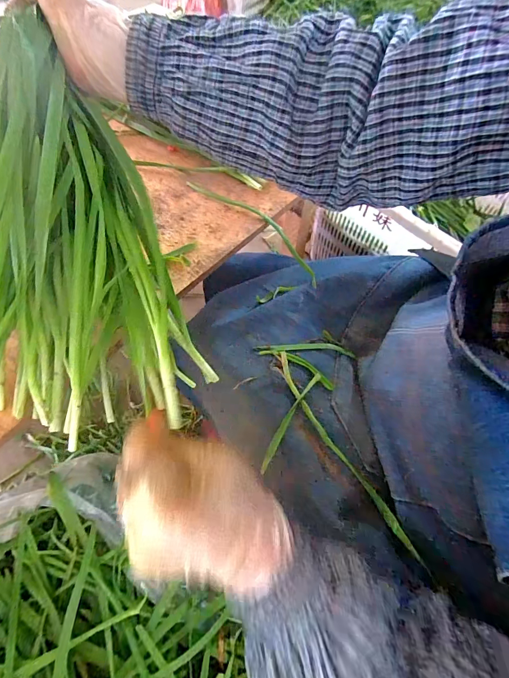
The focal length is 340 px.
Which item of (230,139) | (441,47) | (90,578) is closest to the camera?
(441,47)

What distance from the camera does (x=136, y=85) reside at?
0.712 ft

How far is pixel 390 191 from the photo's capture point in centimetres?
23.5

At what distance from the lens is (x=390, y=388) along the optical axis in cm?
33.2

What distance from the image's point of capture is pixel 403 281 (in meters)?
0.401

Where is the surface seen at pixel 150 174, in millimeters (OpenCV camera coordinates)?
(-134, -217, 402)

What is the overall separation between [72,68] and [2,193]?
0.354 ft

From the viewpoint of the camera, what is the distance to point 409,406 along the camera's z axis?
1.040 ft

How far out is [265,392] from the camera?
36.6 centimetres

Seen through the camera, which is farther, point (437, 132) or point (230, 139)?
point (230, 139)

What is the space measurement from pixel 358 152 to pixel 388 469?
0.884ft

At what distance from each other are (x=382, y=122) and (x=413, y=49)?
39 mm

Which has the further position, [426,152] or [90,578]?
[90,578]

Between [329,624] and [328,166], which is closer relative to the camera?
[329,624]

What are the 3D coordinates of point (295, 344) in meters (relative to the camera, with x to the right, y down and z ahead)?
(0.048, 0.000, 0.399)

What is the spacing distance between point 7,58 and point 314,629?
1.265 ft

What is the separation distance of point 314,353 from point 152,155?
1.104 feet

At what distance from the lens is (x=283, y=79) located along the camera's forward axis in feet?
0.647

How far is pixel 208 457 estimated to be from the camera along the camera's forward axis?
214 mm

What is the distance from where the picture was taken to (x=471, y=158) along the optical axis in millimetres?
197

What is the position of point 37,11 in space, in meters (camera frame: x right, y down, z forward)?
(-0.154, -0.234, 0.200)

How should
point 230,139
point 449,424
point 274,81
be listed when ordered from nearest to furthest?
point 274,81 < point 230,139 < point 449,424

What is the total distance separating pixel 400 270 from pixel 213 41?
31.2 centimetres
